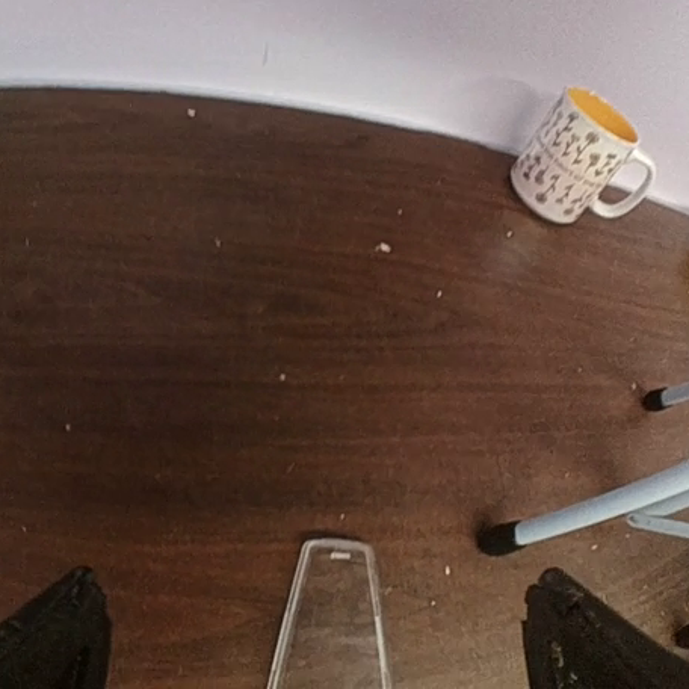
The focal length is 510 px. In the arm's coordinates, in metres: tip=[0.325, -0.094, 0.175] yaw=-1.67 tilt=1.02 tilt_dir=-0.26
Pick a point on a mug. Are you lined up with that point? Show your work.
Mug: at (582, 141)
Where the gripper would land if it went straight down: (234, 621)
Gap right in the picture ≈ 0.258 m
Gap up in the picture ≈ 0.354 m
Picture right, in the arm's axes = (cos(yaw), sin(yaw)) = (cos(-1.67), sin(-1.67)) = (-0.099, -0.995)
Picture up, in the arm's axes = (-sin(yaw), cos(yaw)) = (0.995, -0.099)
Move = gap right × picture right + gap up × picture up = 0.258 × (-0.099, -0.995) + 0.354 × (0.995, -0.099) = (0.327, -0.292) m
Target = tip + move = (0.325, -0.094) + (0.327, -0.292) = (0.652, -0.386) m
Distance to move = √(0.327² + (-0.292)²) = 0.438 m
Lined up (within 0.02 m)? 0.438 ≥ 0.02, so no
